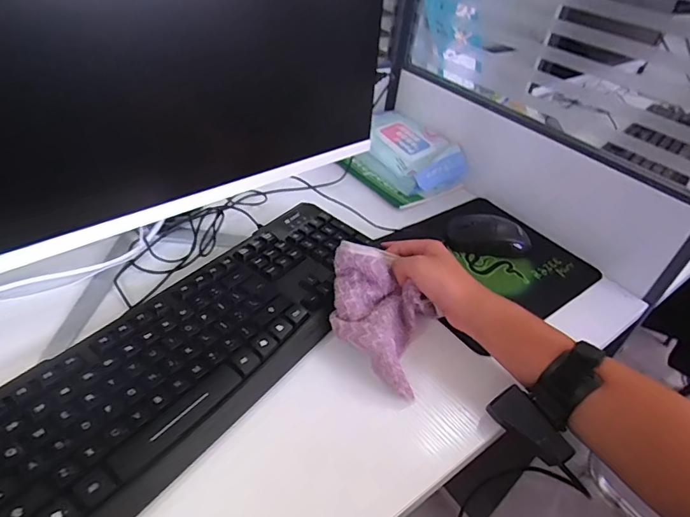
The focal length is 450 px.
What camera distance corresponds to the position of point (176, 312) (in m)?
0.428

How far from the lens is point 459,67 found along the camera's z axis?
0.746 metres

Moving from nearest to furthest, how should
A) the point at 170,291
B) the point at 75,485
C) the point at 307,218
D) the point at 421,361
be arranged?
the point at 75,485 < the point at 170,291 < the point at 421,361 < the point at 307,218

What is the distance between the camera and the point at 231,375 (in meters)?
0.390

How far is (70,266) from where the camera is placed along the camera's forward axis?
0.488 meters

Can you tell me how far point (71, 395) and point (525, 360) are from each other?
0.379 m

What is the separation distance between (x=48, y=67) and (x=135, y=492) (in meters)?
0.710

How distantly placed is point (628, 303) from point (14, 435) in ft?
2.179

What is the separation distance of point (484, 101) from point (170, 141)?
0.533 m

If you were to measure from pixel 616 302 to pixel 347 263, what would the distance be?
390 mm

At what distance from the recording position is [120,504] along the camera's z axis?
12.19 inches

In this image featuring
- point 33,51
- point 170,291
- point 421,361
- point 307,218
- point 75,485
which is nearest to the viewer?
point 75,485

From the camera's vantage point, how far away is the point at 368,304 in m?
0.470

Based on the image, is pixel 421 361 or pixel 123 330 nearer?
pixel 123 330

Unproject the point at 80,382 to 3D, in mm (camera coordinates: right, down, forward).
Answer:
(-211, 99, 361)

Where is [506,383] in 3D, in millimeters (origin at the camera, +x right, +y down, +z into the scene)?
(160, 124, 448)

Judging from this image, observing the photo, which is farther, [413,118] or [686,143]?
[413,118]

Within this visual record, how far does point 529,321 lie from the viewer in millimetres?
414

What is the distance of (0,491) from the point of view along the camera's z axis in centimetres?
29.8

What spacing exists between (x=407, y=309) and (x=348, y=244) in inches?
3.58

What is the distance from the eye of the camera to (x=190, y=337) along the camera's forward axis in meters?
0.410

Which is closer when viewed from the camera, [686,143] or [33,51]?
[686,143]

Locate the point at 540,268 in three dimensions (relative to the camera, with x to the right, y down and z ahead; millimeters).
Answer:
(253, 13, 584)
